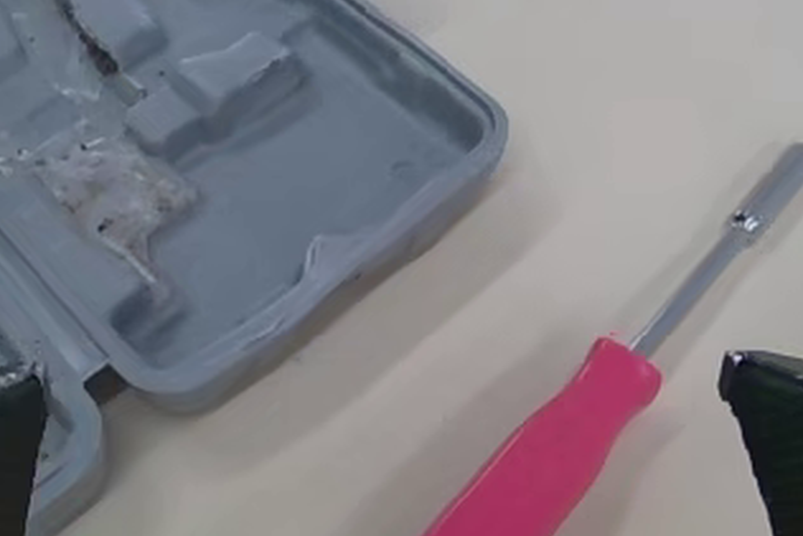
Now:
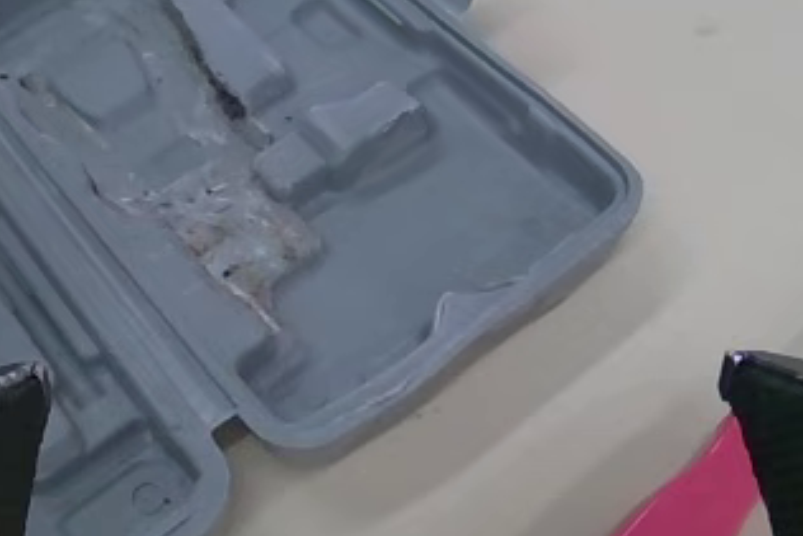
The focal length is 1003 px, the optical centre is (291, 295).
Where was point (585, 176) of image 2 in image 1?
[454, 117]
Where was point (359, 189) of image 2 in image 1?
[234, 139]
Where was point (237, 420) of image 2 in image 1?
[110, 370]
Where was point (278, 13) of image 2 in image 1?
out of view
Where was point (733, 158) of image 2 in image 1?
[600, 97]
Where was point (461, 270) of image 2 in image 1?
[335, 214]
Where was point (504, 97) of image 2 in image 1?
[375, 43]
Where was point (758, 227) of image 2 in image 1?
[625, 162]
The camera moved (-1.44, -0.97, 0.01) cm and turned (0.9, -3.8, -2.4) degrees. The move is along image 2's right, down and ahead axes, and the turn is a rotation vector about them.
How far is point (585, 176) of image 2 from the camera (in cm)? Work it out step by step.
Same point in image 1: (454, 117)
Lens distortion: small
With the camera's turn undone = (454, 117) rotated by (-0.9, 3.8, 2.4) degrees = (530, 139)
Shift in x = 530 - 585 = -55 px
Pixels from centre = 530 - 291 = 239 px
Depth = (focal length * move right - pixels from centre * move ahead) / shift = (1003 * (-1.44) - 239 * 0.01) / (-55) = (-1444.32 - 2.39) / (-55) = -1446.71 / (-55) = 26.3 cm
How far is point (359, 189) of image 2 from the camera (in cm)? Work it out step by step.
Same point in image 1: (234, 139)
Lens distortion: small
With the camera's turn undone = (234, 139) rotated by (-0.9, 3.8, 2.4) degrees = (307, 154)
Shift in x = 307 - 359 = -52 px
Pixels from centre = 307 - 291 = 16 px
Depth = (focal length * move right - pixels from centre * move ahead) / shift = (1003 * (-1.44) - 16 * 0.01) / (-52) = (-1444.32 - 0.16) / (-52) = -1444.48 / (-52) = 27.8 cm
